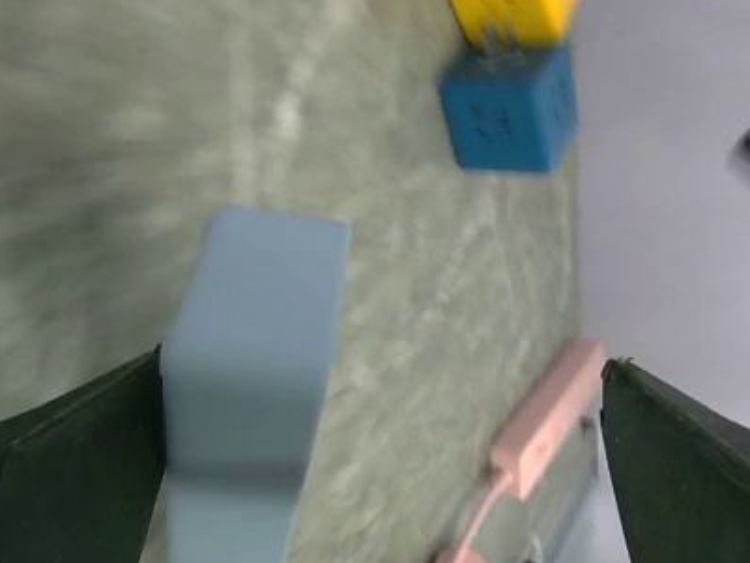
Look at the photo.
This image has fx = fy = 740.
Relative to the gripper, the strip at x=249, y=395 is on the left.
